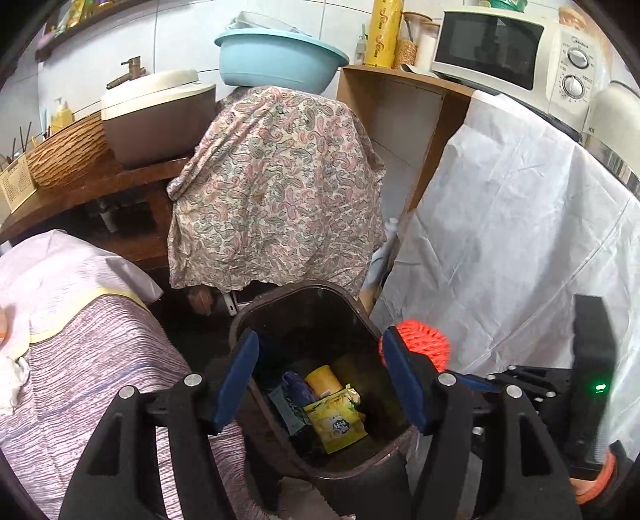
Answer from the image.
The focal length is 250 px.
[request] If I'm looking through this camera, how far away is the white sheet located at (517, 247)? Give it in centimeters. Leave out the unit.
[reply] 27.8
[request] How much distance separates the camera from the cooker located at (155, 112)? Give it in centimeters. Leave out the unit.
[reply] 28.4
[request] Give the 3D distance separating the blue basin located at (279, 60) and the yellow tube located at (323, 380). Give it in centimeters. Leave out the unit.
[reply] 71.0
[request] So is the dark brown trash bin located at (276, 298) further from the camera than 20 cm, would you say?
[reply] Yes.
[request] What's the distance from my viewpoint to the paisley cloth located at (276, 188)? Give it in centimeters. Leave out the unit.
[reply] 51.0
